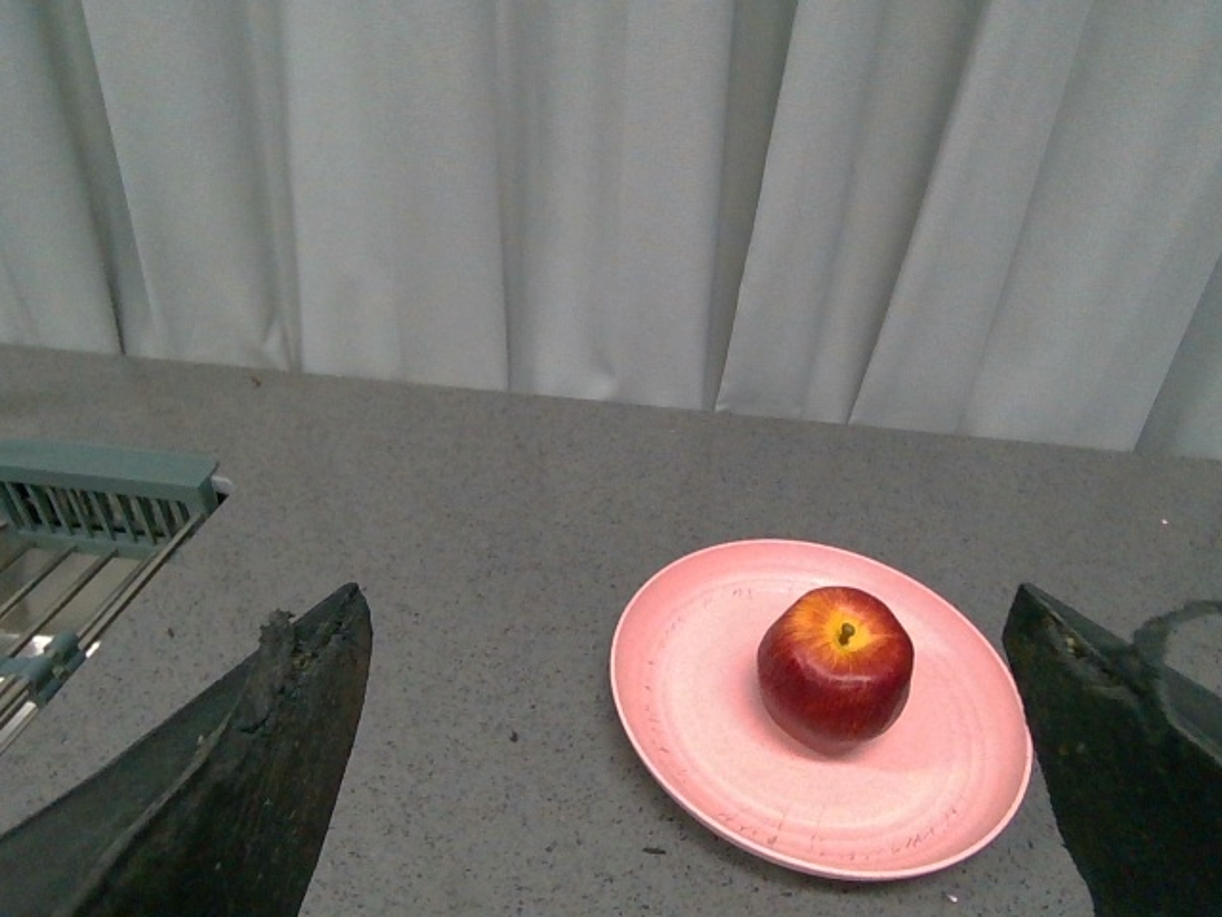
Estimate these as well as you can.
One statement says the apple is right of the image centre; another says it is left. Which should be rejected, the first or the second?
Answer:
the second
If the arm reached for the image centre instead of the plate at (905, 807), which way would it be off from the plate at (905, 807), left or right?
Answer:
left
